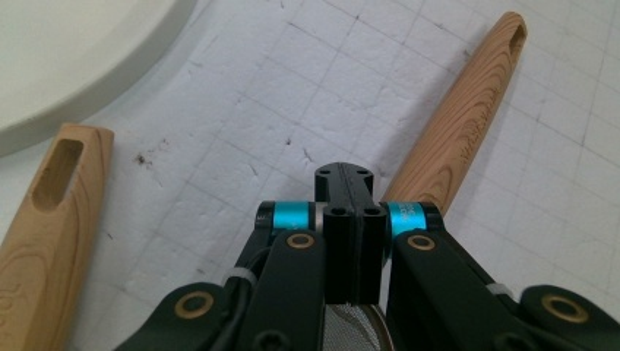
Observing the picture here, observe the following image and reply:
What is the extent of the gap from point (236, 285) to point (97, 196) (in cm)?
6.5

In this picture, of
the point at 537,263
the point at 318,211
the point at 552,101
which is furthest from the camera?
the point at 552,101

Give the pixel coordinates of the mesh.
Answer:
(351, 329)

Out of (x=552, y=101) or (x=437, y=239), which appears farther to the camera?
(x=552, y=101)

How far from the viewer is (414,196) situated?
0.355 ft

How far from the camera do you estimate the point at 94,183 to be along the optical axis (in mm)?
98

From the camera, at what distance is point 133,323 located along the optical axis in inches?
3.91

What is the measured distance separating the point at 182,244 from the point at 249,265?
48 mm

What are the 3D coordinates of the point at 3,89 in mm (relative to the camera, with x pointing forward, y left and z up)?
(99, 96, 27)

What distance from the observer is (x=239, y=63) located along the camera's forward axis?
0.414 ft

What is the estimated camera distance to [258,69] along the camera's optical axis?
0.127m

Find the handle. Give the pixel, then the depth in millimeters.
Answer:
[461, 125], 119 millimeters

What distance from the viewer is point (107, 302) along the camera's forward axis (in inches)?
3.91

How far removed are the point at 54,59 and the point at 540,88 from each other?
0.199m

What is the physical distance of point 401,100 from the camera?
13.5 cm

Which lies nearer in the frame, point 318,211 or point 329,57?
point 318,211

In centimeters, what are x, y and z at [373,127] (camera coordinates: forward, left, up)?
(12.9, -2.6, 1.9)

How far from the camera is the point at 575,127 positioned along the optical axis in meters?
0.147

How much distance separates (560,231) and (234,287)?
140 mm
